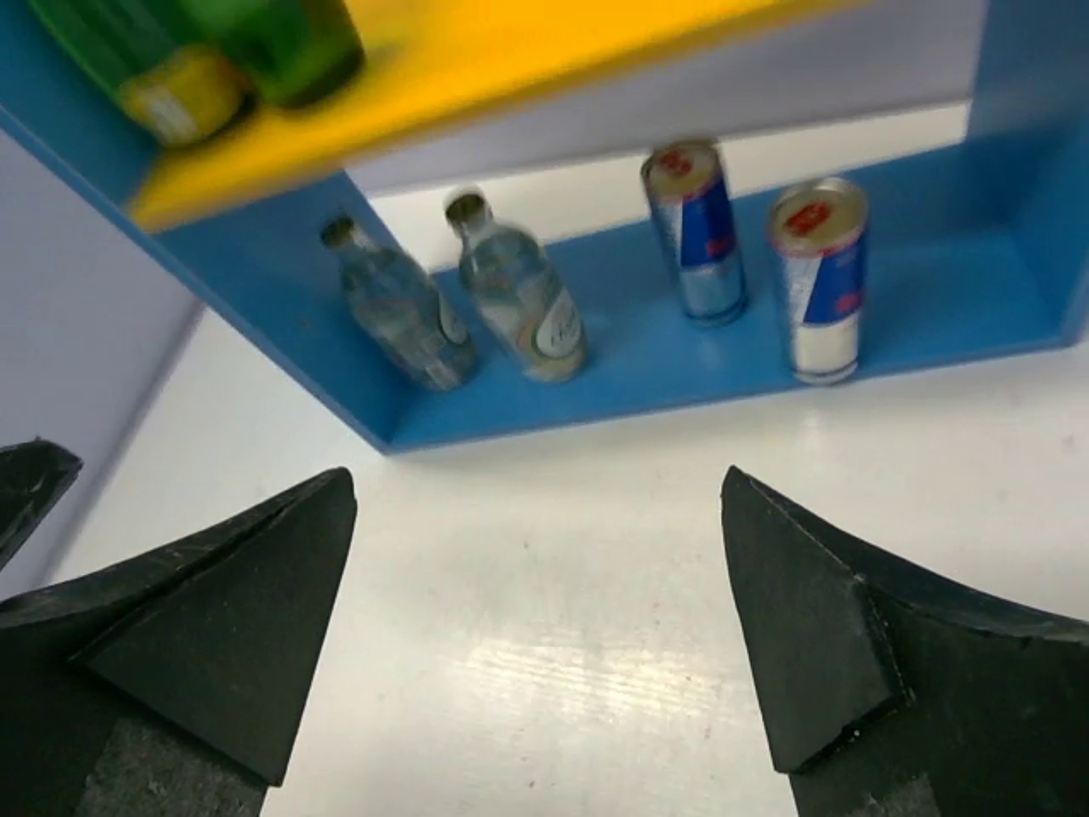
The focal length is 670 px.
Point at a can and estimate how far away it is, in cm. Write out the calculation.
Location: (819, 220)
Edges: (780, 280), (863, 280)
Size in the image = 863 - 780 = 83 px
True size ≈ 4.6 cm
Distance = focal length × true size / size in the image = 670 × 4.6 / 83 = 37.1 cm
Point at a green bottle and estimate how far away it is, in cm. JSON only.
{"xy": [296, 50], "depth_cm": 32.2}
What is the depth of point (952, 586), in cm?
8.5
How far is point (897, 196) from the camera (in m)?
0.52
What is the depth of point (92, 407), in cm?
70.4
